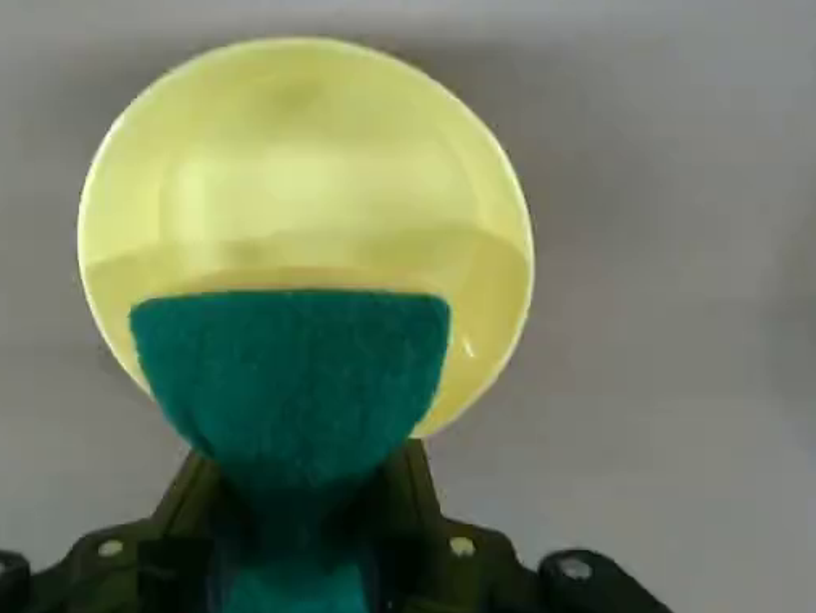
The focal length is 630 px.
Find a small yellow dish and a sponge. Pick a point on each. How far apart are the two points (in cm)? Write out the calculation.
Small yellow dish: at (308, 187), depth ≈ 19.5 cm
Sponge: at (289, 396), depth ≈ 11.6 cm
Gap in the image plane ≈ 4.9 cm
Depth gap = 19.5 − 11.6 = 7.9 cm
Total distance = √(gap in the image plane² + depth gap²) = √(4.9² + 7.9²) = 9.3 cm
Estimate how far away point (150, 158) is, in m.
0.173
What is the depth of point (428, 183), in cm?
19.1
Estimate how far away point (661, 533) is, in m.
0.246
